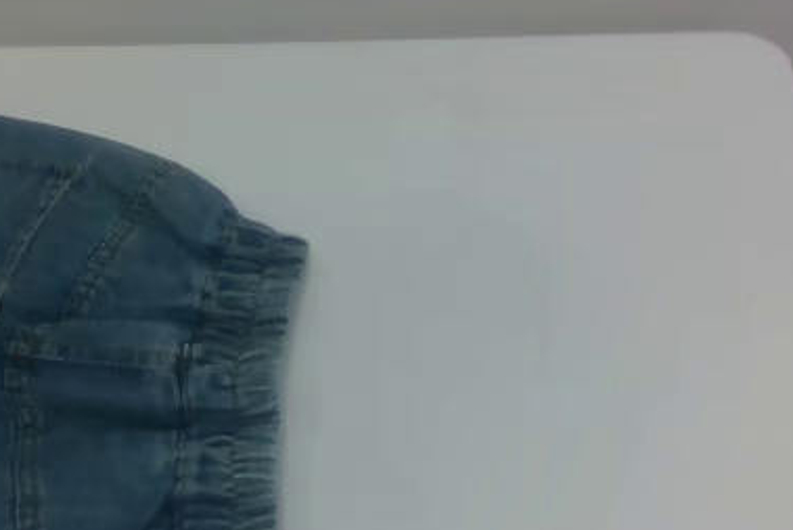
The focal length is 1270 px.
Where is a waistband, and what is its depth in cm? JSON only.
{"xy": [231, 457], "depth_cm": 52.3}
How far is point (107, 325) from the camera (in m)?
0.566
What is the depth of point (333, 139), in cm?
65.9
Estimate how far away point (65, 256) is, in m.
0.600
